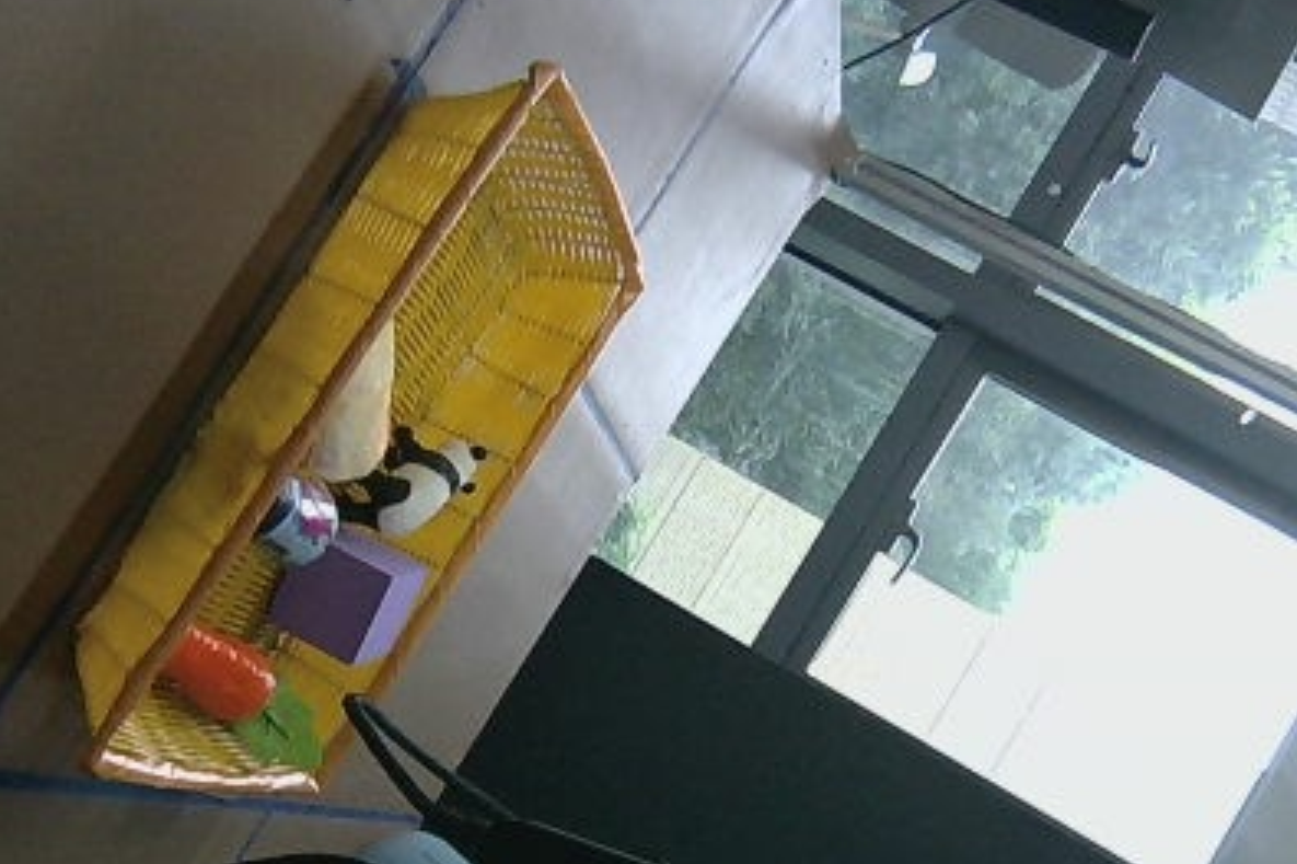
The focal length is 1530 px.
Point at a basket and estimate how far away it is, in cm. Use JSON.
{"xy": [484, 238], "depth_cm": 89.8}
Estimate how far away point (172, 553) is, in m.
0.724
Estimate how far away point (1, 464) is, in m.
0.621
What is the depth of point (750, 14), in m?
1.115
